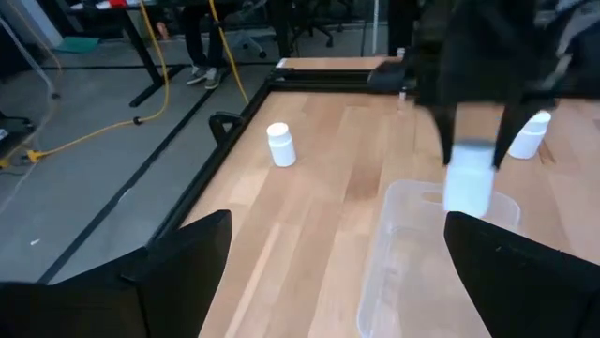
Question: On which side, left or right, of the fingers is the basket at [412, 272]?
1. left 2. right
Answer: 2

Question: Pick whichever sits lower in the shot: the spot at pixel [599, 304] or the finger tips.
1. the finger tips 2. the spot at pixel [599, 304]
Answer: 2

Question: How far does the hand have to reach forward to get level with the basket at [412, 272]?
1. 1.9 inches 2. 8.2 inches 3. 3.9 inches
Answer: 2

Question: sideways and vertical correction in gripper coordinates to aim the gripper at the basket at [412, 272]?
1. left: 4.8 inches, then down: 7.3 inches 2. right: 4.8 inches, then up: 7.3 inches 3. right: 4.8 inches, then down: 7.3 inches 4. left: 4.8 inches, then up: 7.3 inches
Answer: 3

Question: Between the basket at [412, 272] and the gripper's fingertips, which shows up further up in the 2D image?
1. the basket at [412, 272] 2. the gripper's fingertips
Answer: 2

